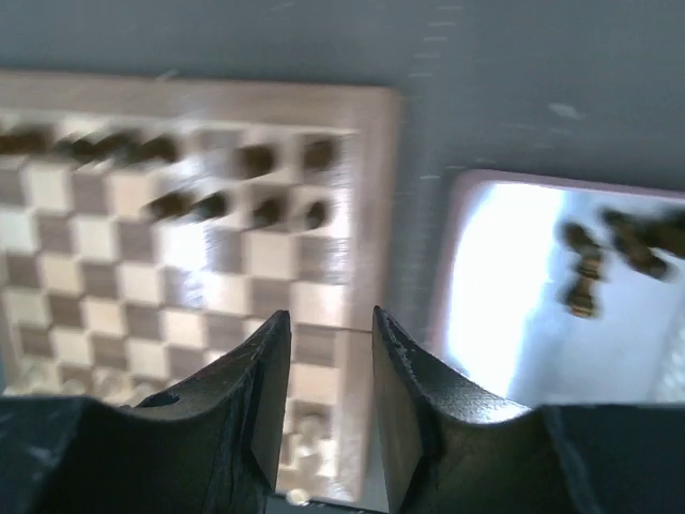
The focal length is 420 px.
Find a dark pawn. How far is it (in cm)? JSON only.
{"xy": [319, 152], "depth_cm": 23.6}
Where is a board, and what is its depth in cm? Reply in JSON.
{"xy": [122, 302], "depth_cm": 28.8}
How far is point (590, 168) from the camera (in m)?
0.239
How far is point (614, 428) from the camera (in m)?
0.034
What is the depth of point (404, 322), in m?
0.285
